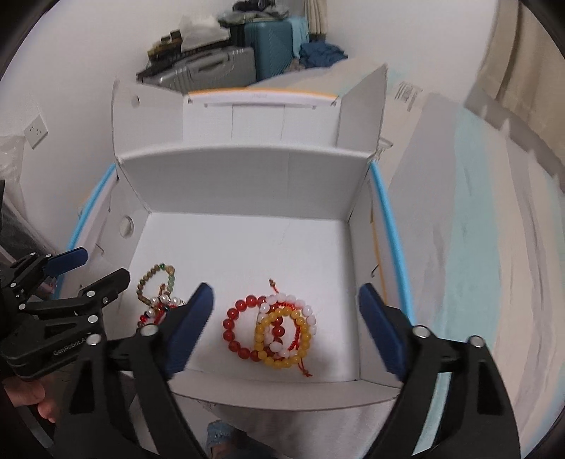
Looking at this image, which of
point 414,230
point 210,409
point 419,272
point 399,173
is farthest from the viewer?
point 399,173

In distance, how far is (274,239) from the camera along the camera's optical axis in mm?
297

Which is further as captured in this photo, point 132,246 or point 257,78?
point 257,78

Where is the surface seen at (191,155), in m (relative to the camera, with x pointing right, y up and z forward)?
(-0.114, 0.087, 0.228)

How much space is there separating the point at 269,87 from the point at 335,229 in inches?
24.70

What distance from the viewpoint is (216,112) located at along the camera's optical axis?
39.8 centimetres

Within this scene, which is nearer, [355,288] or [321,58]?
[355,288]

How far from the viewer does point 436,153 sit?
0.47 meters

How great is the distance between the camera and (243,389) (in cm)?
14.3

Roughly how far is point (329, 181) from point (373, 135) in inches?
3.12

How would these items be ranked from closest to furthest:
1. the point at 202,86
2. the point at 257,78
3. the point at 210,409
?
the point at 210,409
the point at 202,86
the point at 257,78

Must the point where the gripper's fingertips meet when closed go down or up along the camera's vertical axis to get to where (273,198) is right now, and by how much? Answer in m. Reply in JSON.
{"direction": "up", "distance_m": 0.078}

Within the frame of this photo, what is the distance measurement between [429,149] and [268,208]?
480 millimetres

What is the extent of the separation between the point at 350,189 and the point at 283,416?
0.934ft

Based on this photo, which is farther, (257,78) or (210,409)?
(257,78)

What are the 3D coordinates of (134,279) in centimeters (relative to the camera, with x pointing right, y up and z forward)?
(-22.4, -7.2, 25.3)

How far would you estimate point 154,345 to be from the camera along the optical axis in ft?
0.20

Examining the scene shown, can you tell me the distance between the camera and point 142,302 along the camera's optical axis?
236 millimetres

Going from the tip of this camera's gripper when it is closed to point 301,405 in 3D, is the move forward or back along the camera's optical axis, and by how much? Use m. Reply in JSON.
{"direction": "back", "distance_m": 0.022}

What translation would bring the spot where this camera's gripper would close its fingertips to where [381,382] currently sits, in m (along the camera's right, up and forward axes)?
(0.083, -0.100, 0.019)

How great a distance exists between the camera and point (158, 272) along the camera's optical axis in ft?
0.86

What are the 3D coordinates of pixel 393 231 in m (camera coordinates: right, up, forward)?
(0.090, -0.001, 0.171)

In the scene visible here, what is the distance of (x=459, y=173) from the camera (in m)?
0.43

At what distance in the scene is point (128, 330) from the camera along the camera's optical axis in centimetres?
21.1

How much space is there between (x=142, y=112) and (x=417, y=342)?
41.4cm

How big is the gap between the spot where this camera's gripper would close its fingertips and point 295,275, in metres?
0.14

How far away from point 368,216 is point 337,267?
0.276 feet
